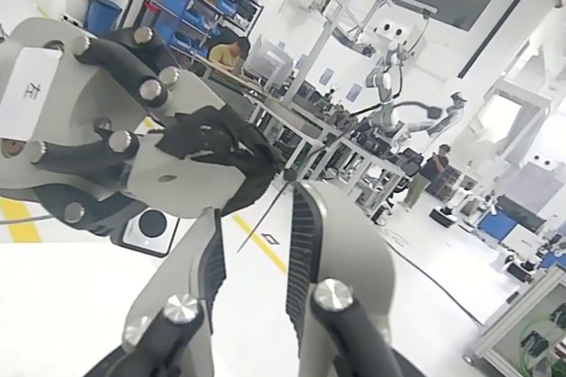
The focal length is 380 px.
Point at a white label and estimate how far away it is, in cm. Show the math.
Location: (35, 66)
Opposite edges: (8, 139), (42, 48)
Size in pixels = √((42 - 8)² + (139 - 48)²) = 97 px
Real size ≈ 3.8 cm
Depth = focal length · real size / size in pixels = 380 · 3.8 / 97 = 14.9 cm
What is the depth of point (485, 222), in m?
6.229
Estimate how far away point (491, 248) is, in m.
6.241
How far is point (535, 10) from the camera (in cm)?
520.2
